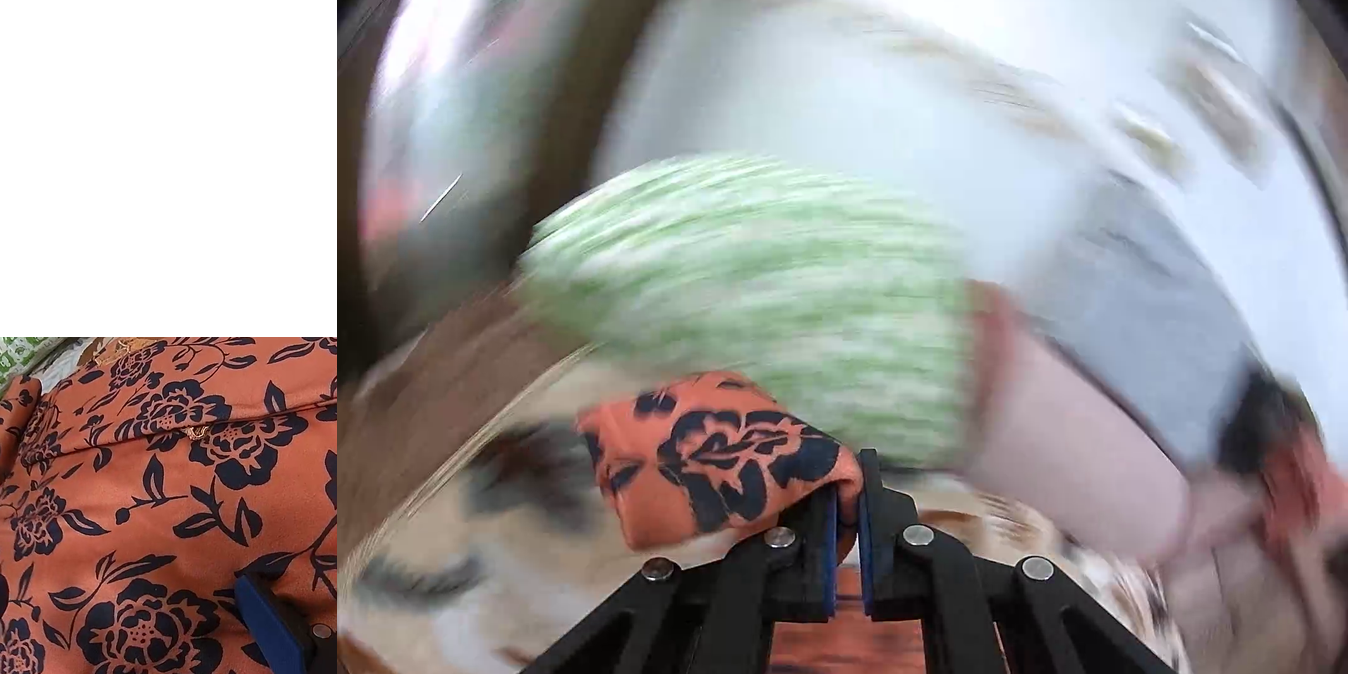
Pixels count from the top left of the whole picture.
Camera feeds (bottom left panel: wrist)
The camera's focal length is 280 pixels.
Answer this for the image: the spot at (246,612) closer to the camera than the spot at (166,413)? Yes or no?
Yes.
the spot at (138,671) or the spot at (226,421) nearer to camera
The spot at (138,671).
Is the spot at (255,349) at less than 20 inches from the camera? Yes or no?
Yes.
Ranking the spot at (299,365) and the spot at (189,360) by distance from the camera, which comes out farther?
The spot at (189,360).
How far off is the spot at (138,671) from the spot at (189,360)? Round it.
8 inches.
